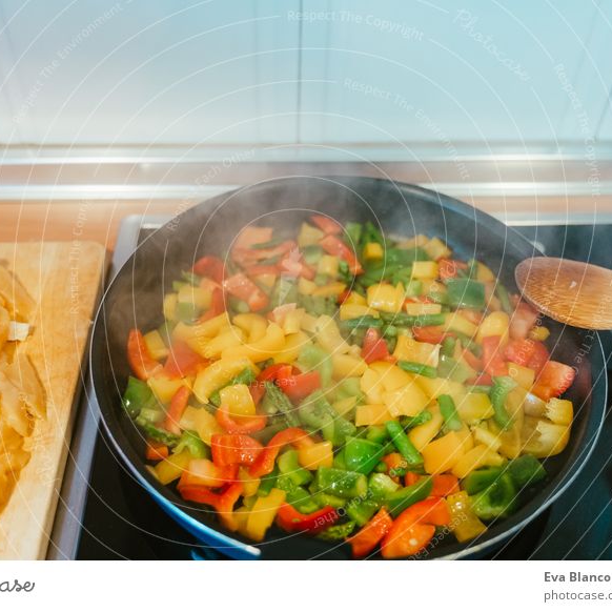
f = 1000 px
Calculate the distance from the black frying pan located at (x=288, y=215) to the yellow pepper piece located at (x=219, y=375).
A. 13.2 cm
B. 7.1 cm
A

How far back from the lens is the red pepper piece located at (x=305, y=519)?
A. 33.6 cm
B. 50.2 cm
B

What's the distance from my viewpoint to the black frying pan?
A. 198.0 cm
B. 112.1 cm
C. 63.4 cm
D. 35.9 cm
C

